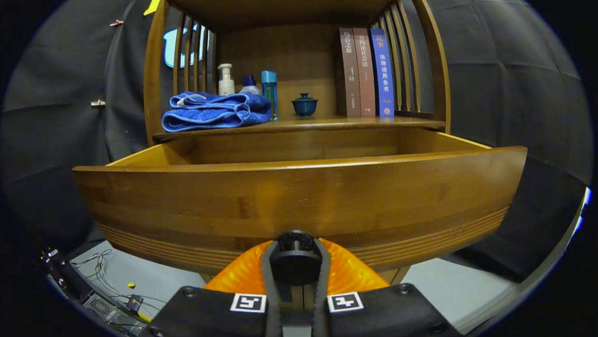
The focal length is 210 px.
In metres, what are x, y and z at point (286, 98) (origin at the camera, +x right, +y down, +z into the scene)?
(-0.039, -0.252, 0.611)

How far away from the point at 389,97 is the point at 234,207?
463 millimetres

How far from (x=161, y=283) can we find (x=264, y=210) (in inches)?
19.41

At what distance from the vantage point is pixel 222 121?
312mm

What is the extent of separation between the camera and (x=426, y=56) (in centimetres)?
72.3

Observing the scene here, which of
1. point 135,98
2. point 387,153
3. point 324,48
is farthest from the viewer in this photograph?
point 135,98

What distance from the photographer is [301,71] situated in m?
0.58

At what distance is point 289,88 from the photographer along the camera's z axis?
599 mm

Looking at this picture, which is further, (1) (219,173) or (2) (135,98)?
(2) (135,98)

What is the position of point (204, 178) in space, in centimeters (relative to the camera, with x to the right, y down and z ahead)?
(-6.5, 0.9, 13.2)

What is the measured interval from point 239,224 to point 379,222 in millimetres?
105

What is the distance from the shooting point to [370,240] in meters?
0.15

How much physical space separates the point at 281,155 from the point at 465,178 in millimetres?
355

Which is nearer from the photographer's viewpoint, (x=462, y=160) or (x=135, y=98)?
(x=462, y=160)

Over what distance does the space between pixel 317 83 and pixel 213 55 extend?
361mm

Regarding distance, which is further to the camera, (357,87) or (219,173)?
(357,87)

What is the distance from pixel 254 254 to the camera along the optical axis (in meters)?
0.12

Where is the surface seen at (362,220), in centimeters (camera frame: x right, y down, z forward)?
(4.7, 4.5, 14.4)

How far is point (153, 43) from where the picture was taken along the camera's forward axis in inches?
9.62

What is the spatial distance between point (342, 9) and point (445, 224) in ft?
2.08

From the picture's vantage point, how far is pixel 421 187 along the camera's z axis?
13.7 centimetres

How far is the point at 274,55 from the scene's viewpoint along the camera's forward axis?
22.00 inches

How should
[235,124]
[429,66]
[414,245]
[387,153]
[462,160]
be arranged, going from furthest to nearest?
[429,66] → [387,153] → [235,124] → [414,245] → [462,160]
